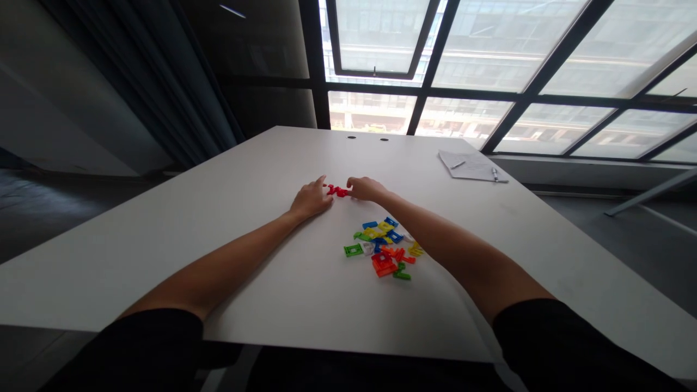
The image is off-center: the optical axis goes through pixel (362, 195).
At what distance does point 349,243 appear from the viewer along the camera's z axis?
379 mm

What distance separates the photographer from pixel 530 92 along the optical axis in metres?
1.330

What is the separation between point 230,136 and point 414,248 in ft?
6.540

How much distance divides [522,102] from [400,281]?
2.020 meters

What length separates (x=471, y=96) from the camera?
1.362 metres

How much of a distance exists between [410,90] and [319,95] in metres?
0.725

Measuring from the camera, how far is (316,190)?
1.475ft

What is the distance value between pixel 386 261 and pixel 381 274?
0.099ft

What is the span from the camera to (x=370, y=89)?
4.264 ft

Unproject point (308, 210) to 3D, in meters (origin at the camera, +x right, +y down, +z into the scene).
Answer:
(-0.127, 0.046, 0.402)

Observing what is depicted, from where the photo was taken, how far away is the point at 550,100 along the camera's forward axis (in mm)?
1385

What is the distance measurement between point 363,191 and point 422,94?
142.3 centimetres

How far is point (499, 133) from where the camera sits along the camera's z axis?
1.617 m

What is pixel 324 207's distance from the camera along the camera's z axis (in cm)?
44.6

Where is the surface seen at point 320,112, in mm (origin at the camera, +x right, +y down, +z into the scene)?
(-367, -964, 1486)

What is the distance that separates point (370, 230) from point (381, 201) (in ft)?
0.319

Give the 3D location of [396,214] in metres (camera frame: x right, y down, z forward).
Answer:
(0.073, 0.053, 0.361)

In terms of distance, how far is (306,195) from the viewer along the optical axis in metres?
0.435
